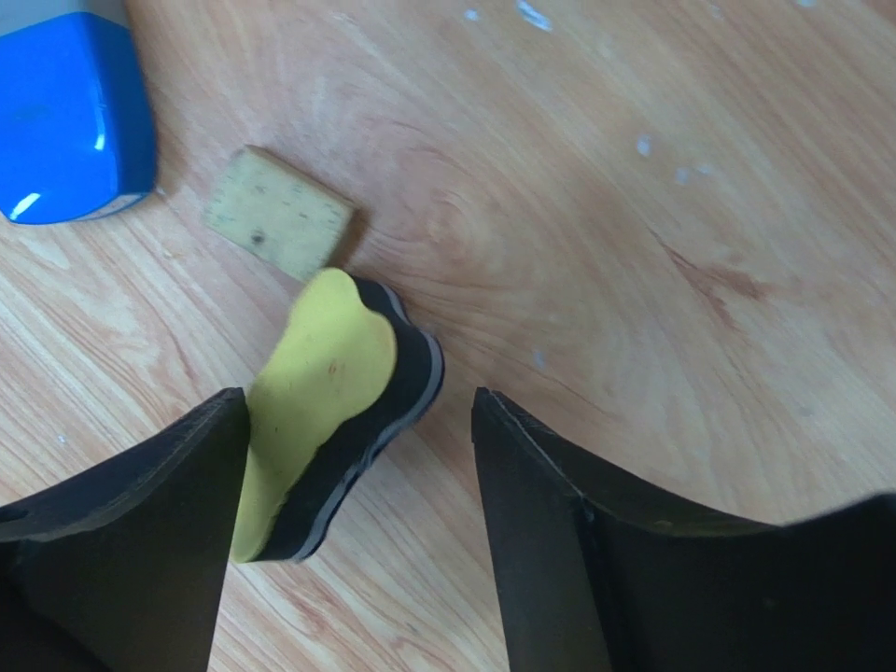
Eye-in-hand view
Considering only the image's vertical axis, to reach the blue block at (x=46, y=105), which way does the tan eraser need to move?
up
To reach the tan eraser, which way would the blue block at (x=46, y=105) need to slide across the image, right or left?
right
